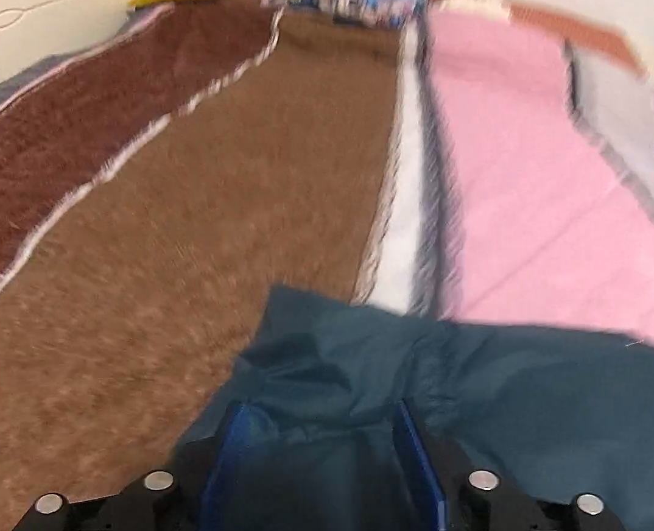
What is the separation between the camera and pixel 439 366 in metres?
0.185

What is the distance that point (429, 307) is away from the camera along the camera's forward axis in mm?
235

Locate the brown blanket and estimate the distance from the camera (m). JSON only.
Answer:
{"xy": [127, 296], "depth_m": 0.225}

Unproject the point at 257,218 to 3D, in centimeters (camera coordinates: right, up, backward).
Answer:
(-5.3, 3.7, -28.9)

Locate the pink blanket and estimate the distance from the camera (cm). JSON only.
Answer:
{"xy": [534, 174], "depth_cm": 39.6}

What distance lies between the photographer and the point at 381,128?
17.10 inches

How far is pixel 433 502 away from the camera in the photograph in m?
0.066

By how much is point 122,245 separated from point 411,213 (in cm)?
23.1

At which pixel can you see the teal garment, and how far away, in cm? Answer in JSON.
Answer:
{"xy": [534, 424], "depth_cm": 15.9}

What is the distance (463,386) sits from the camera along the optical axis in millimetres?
177

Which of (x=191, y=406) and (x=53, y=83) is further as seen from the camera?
(x=53, y=83)

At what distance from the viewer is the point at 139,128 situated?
413 mm

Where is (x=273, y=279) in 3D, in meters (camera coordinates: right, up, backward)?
(-0.035, -0.009, -0.244)

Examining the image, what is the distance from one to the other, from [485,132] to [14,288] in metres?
0.558

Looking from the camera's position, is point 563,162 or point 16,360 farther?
point 563,162

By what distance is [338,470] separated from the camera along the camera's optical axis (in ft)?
0.469

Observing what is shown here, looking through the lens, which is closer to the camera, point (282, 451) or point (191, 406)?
point (282, 451)

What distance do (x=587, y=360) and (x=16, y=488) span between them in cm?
34.4

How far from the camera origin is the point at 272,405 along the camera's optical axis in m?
0.164

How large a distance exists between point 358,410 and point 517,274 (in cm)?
17.7
